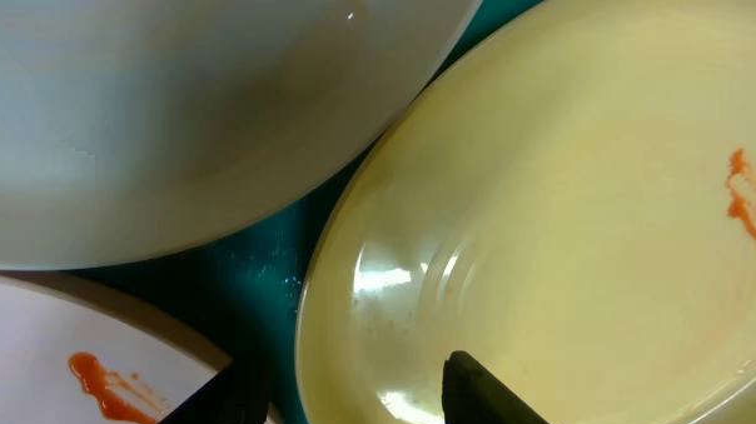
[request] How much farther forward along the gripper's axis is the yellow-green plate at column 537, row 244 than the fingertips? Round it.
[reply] About 3 centimetres
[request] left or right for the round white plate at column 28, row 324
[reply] Left
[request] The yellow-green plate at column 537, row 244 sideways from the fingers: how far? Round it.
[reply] Right: 5 centimetres
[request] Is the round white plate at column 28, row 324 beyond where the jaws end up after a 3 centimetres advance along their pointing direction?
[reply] Nope
